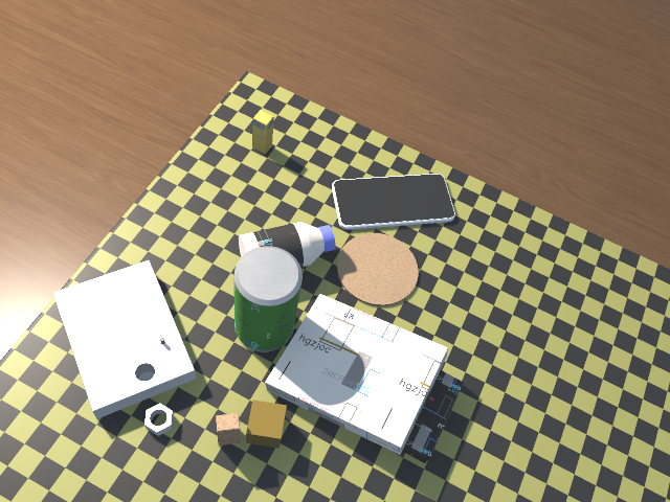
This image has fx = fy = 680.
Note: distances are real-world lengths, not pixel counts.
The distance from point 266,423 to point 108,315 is 20.5cm.
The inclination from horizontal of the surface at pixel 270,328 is 90 deg.
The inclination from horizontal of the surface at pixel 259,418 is 0 deg.
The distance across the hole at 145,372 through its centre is 2.0cm.
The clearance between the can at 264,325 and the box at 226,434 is 8.5cm.
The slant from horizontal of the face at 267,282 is 0 deg.
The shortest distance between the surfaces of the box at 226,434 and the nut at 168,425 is 4.5cm.
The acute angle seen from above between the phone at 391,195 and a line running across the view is 10 deg.
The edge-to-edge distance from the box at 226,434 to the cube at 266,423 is 0.6cm.
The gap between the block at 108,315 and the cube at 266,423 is 6.9cm.
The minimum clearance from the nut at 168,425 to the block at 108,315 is 1.5cm.
